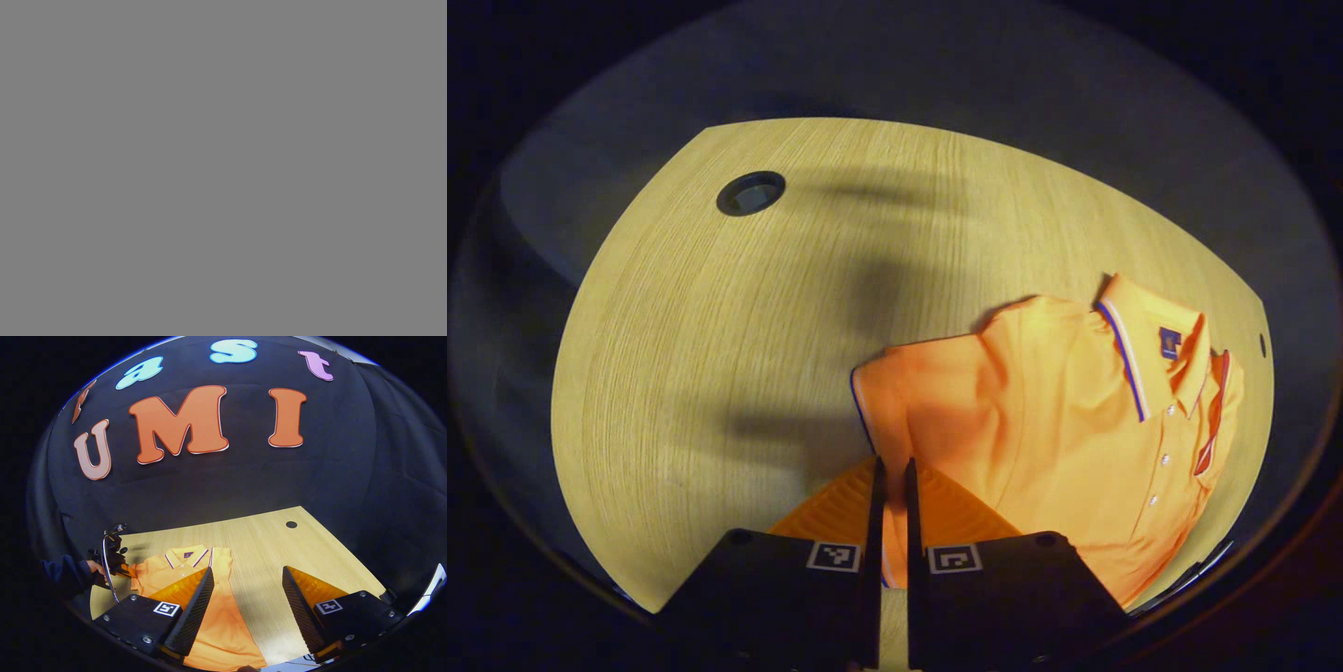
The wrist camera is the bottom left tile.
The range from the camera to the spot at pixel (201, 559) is 20.0 in.
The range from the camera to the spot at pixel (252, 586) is 14.9 in.
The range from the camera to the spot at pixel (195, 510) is 26.7 in.
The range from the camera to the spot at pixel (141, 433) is 17.4 in.
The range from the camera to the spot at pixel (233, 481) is 24.0 in.
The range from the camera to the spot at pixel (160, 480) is 22.7 in.
